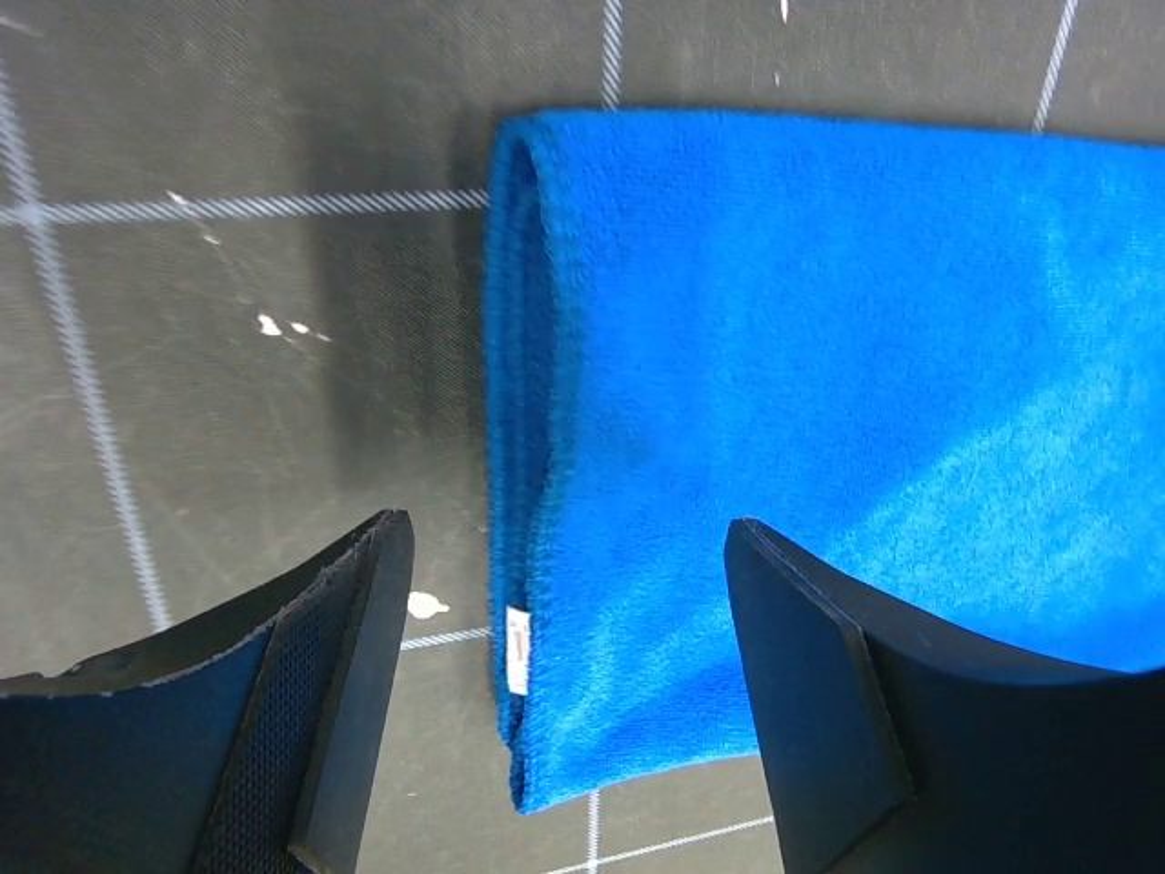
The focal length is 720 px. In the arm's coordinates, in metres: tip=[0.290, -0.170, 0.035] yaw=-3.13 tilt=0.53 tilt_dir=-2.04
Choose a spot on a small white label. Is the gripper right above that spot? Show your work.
Small white label: pixel (516, 618)
Where the gripper would land: (562, 518)
Gap right in the picture ≈ -0.010 m
Gap up in the picture ≈ -0.025 m
Picture right, in the arm's axes = (cos(yaw), sin(yaw)) = (cos(-3.13), sin(-3.13)) = (-1.000, -0.012)
Picture up, in the arm's axes = (-sin(yaw), cos(yaw)) = (0.012, -1.000)
Move = gap right * picture right + gap up * picture up = -0.010 * (-1.000, -0.012) + (-0.025) * (0.012, -1.000) = (0.010, 0.025) m
Target = tip + move = (0.290, -0.170) + (0.010, 0.025) = (0.300, -0.145) m
Distance to move = sqrt(0.010^2 + 0.025^2) = 0.027 m
Lined up (within 0.02 m)? 0.027 >= 0.02, so no
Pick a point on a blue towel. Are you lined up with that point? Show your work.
Blue towel: pixel (871, 337)
Where the gripper would land: (562, 518)
Gap right in the picture ≈ 0.077 m
Gap up in the picture ≈ 0.031 m
Picture right, in the arm's axes = (cos(yaw), sin(yaw)) = (cos(-3.13), sin(-3.13)) = (-1.000, -0.012)
Picture up, in the arm's axes = (-sin(yaw), cos(yaw)) = (0.012, -1.000)
Move = gap right * picture right + gap up * picture up = 0.077 * (-1.000, -0.012) + 0.031 * (0.012, -1.000) = (-0.077, -0.032) m
Target = tip + move = (0.290, -0.170) + (-0.077, -0.032) = (0.213, -0.202) m
Distance to move = sqrt((-0.077)^2 + (-0.032)^2) = 0.083 m
Lined up (within 0.02 m)? 0.083 >= 0.02, so no
